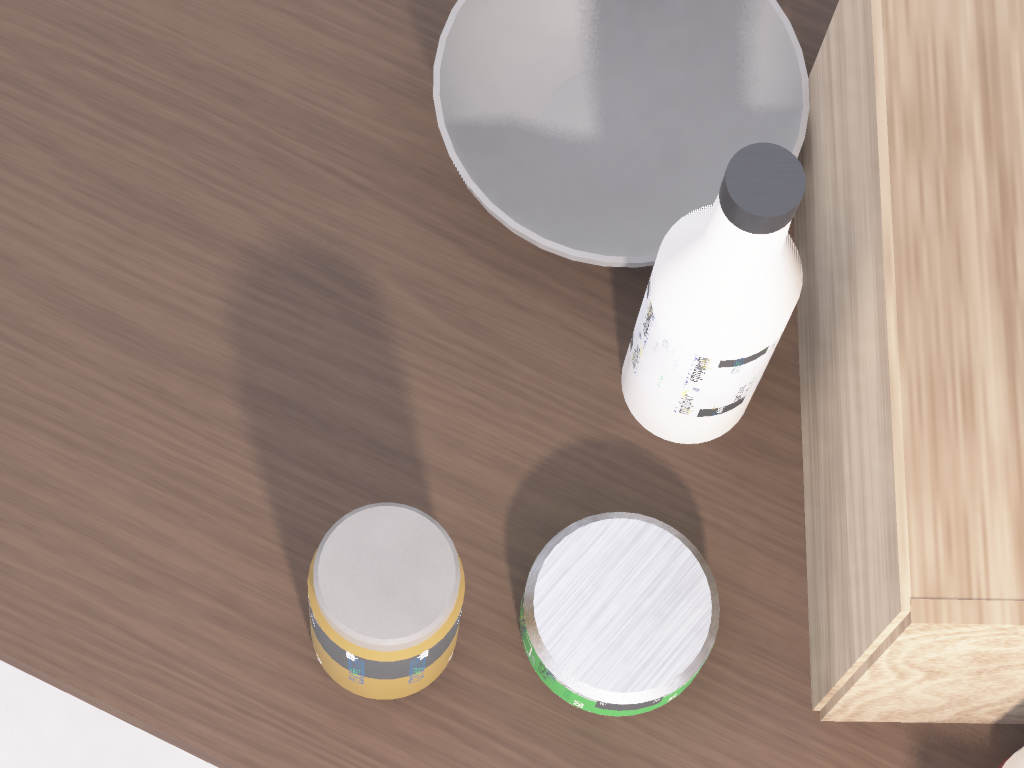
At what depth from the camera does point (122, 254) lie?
1.126m

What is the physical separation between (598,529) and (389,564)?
119 millimetres

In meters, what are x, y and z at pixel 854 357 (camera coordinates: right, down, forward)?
(0.140, -0.011, 0.998)

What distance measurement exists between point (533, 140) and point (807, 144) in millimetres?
129

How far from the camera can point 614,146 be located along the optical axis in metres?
1.153

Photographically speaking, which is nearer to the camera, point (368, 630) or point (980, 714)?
point (368, 630)

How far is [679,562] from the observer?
105.8 centimetres

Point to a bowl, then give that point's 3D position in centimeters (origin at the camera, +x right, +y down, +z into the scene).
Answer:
(612, 112), at (4.8, -12.9, 115.9)

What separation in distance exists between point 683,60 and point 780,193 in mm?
277

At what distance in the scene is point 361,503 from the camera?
1094 mm

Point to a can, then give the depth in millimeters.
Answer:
(619,613), 1049 millimeters

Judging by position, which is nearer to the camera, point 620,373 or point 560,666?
point 560,666

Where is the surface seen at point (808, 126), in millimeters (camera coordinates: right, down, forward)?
(136, -118, 1118)

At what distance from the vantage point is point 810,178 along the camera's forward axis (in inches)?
43.68

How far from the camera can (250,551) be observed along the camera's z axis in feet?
3.556

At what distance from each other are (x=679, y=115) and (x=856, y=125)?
0.169 m

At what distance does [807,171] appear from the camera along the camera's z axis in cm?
111.8

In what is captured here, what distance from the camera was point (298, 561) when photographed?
108.4 centimetres
